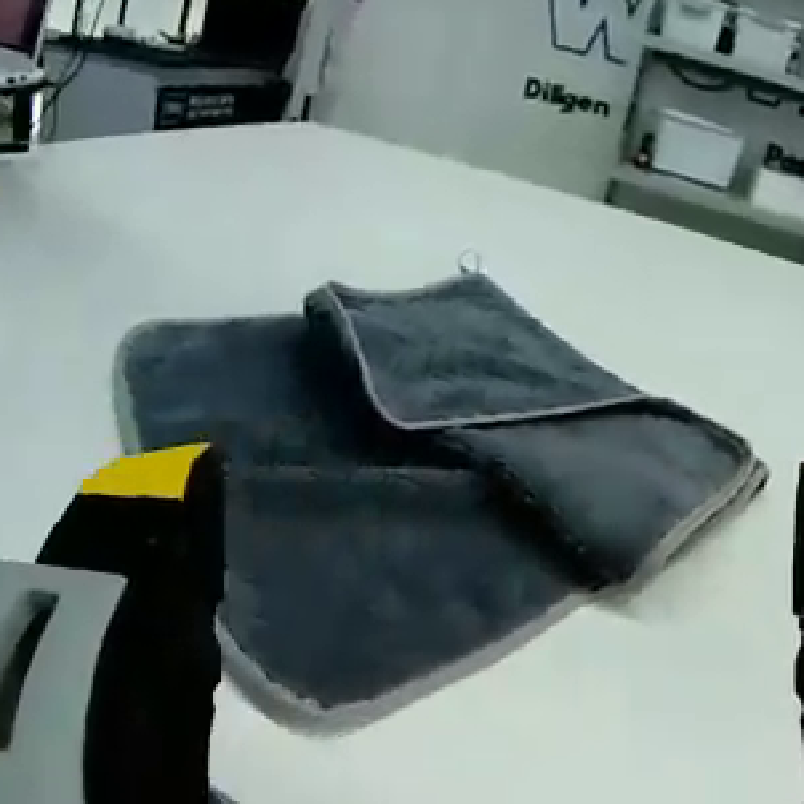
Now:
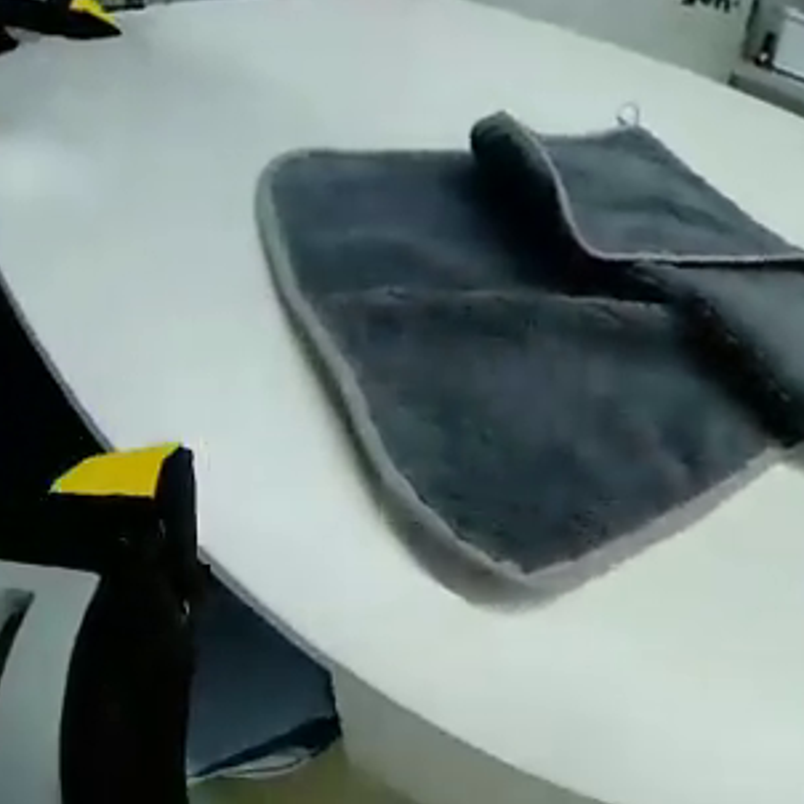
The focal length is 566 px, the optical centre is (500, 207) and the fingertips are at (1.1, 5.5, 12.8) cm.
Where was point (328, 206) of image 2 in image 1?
[171, 381]
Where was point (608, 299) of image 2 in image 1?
[411, 467]
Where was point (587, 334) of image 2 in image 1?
[389, 501]
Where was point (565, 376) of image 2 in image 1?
[367, 541]
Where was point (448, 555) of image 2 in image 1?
[262, 693]
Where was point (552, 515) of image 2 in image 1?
[353, 661]
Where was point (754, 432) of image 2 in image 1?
[555, 580]
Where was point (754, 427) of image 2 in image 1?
[555, 575]
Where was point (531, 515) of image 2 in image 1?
[333, 661]
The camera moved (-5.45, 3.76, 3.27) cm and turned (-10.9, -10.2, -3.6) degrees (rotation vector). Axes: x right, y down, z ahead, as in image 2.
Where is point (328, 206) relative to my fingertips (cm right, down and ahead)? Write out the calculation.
In image 1: (171, 381)
Lens distortion: too large to triangulate
Estimated depth ≈ 31.5 cm
Right of the camera ≈ -9.9 cm
Down from the camera ≈ -0.1 cm
Offset = (right, down, depth) - fingertips = (-9.9, -0.1, 31.5) - (1.1, 5.5, 12.8) = (-11.0, -5.6, 18.7) cm
Would closing now pinch that exact spot? no
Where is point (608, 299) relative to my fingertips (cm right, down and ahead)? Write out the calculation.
In image 1: (411, 467)
Lens distortion: too large to triangulate
Estimated depth ≈ 26.9 cm
Right of the camera = (x - centre x) · depth / focal length = (608 - 500) · 26.9 / 566 = 5.1 cm
Down from the camera = (y - centre y) · depth / focal length = (299 - 207) · 26.9 / 566 = 4.4 cm
Offset = (right, down, depth) - fingertips = (5.1, 4.4, 26.9) - (1.1, 5.5, 12.8) = (4.0, -1.1, 14.1) cm
Would closing now pinch that exact spot? no
